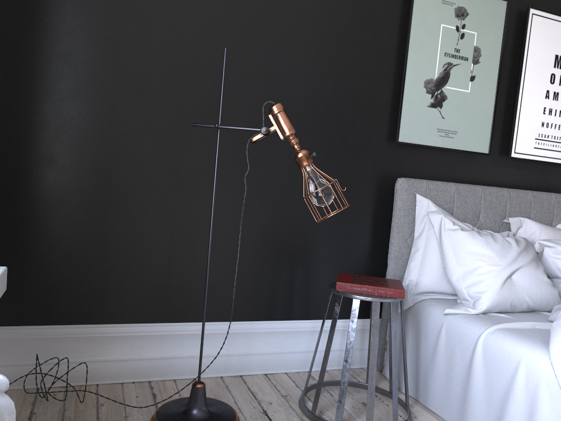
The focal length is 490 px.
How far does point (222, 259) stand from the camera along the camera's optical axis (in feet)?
9.51

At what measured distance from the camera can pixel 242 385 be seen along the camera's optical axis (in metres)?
2.84

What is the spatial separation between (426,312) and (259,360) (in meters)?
1.05

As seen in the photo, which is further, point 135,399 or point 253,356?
point 253,356

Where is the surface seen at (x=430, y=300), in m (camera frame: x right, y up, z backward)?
(0.89, -0.48, -2.89)

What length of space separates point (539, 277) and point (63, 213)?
2.65 metres

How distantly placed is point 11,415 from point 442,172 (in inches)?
121

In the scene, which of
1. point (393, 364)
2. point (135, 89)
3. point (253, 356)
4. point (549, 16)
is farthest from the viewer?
point (549, 16)

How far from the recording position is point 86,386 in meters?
2.44

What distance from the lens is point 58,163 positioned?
8.31 ft

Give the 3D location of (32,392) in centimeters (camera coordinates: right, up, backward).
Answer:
(-129, -89, -252)

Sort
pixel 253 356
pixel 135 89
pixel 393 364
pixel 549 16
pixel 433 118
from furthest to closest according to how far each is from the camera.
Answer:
1. pixel 549 16
2. pixel 433 118
3. pixel 253 356
4. pixel 135 89
5. pixel 393 364

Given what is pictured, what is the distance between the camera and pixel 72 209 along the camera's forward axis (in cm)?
258

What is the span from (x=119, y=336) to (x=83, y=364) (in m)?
0.23

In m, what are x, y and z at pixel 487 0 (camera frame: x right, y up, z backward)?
(1.41, 1.50, -3.31)

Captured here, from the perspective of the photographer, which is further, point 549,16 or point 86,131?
point 549,16

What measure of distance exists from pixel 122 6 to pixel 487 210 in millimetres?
2618

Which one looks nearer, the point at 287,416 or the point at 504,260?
the point at 287,416

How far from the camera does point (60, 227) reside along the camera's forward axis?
2567 millimetres

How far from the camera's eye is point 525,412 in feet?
7.03

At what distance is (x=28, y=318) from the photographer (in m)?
2.56

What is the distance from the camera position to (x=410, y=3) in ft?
10.2

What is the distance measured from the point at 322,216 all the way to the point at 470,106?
51.7 inches
